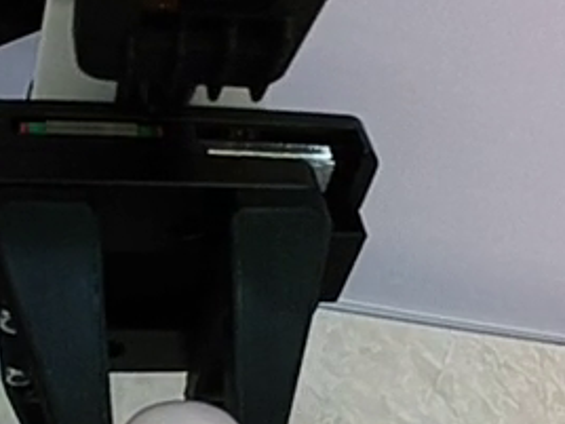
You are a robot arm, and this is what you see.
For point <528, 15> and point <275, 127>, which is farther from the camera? point <528, 15>
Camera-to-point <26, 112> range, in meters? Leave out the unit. 0.140
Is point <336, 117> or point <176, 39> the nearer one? point <176, 39>
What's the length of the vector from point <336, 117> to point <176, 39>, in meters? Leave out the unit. 0.069
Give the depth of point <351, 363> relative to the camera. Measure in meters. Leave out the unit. 0.666
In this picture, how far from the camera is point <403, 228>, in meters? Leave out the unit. 0.717
